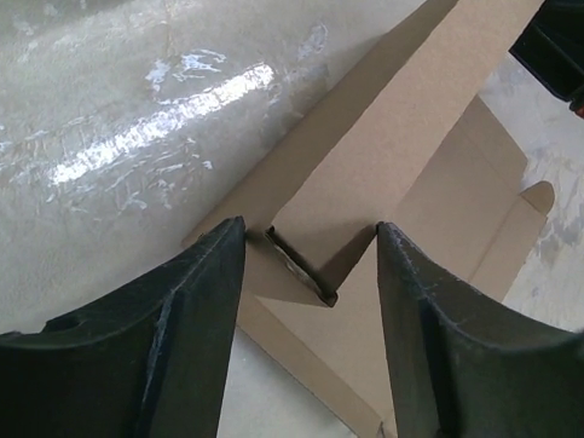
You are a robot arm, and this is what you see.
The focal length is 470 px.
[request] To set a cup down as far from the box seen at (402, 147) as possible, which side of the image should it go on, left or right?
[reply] left
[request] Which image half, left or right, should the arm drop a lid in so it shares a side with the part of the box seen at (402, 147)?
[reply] right
